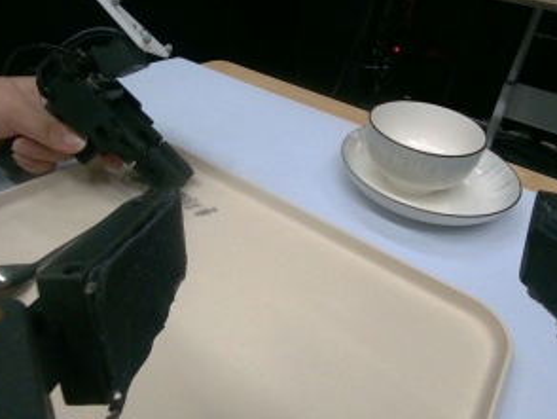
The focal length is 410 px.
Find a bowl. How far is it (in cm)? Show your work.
Pixel: (434, 160)
Edges: (368, 146), (484, 146)
Size in pixels = 484 - 368 = 116 px
Real size: about 10.8 cm
Depth = focal length * real size / size in pixels = 410 * 10.8 / 116 = 38.2 cm
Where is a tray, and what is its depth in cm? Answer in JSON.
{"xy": [317, 330], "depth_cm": 26.7}
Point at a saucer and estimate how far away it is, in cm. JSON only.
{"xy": [478, 200], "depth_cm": 39.9}
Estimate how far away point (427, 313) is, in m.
0.289
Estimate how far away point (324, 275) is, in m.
0.309
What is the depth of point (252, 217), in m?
0.356
